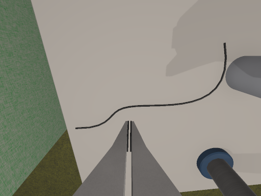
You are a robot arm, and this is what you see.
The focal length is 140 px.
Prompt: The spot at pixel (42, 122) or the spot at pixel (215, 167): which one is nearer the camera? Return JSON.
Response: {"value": "spot at pixel (215, 167)"}

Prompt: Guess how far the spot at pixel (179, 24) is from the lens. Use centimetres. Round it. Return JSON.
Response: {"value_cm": 29}

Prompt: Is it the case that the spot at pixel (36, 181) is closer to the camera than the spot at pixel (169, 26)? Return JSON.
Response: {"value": false}

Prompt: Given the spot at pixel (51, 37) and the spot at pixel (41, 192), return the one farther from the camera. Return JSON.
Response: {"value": "spot at pixel (41, 192)"}

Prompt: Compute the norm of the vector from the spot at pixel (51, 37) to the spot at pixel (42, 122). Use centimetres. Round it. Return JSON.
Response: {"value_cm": 55}

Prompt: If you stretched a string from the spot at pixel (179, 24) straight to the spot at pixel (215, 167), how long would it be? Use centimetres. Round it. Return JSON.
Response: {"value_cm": 34}

